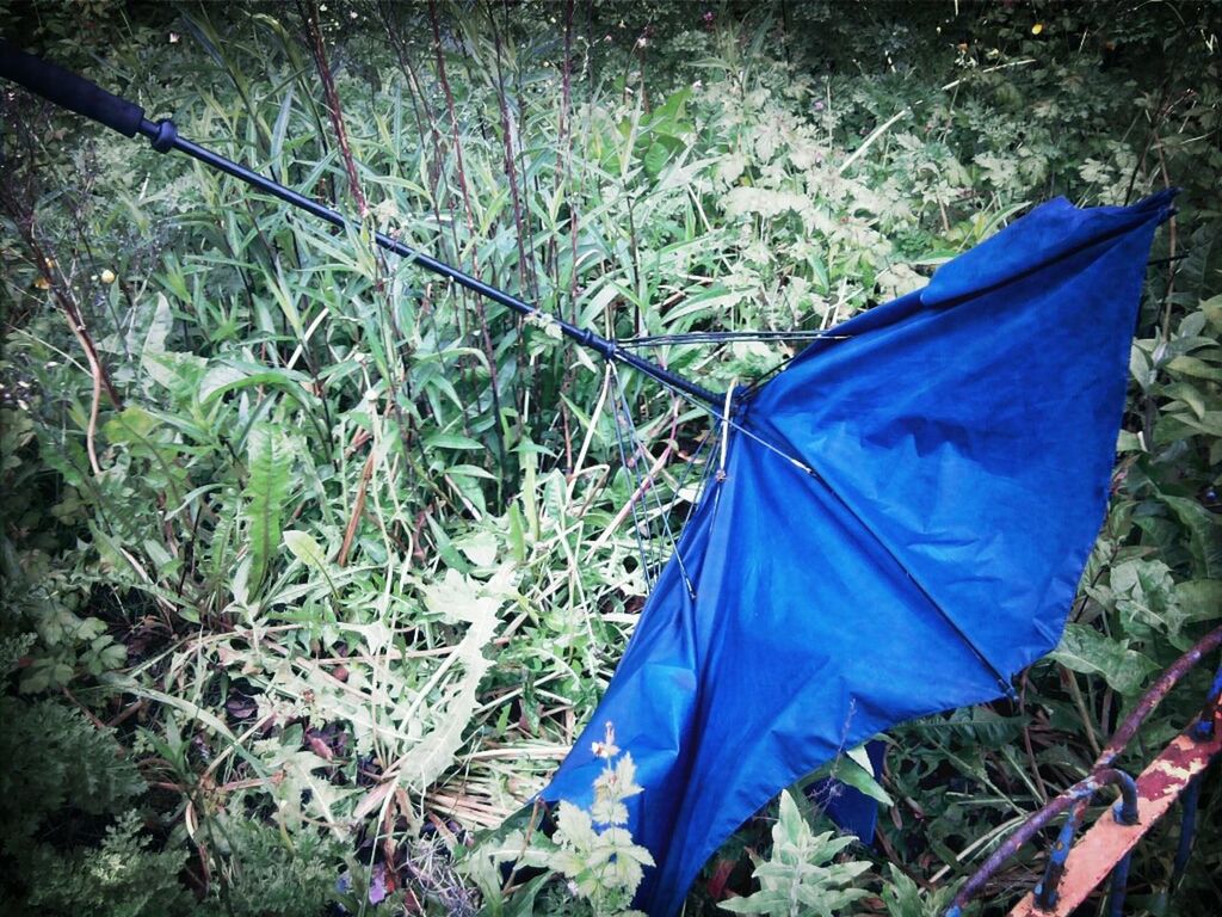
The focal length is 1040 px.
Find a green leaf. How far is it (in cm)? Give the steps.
Position in the image: (265, 496)
Opposite edges: (253, 591), (270, 424)
Span in pixels = √((270 − 253)² + (591 − 424)²) = 168 px
True span ≈ 14.2 cm
Distance = focal length × true span / span in pixels = 1040 × 14.2 / 168 = 87.9 cm
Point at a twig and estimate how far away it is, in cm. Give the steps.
Position in the image: (356, 510)
Opposite edges: (341, 566), (372, 450)
Span in pixels = √((372 − 341)² + (566 − 450)²) = 120 px
True span ≈ 11.0 cm
Distance = focal length × true span / span in pixels = 1040 × 11.0 / 120 = 95.3 cm
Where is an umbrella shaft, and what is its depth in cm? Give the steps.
Position in the image: (403, 251)
Opposite edges: (140, 129), (716, 402)
Span in pixels = √((716 − 140)² + (402 − 129)²) = 637 px
True span ≈ 53.7 cm
Distance = focal length × true span / span in pixels = 1040 × 53.7 / 637 = 87.7 cm
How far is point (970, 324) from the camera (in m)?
0.769
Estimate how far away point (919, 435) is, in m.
0.783
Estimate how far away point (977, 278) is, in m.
0.755
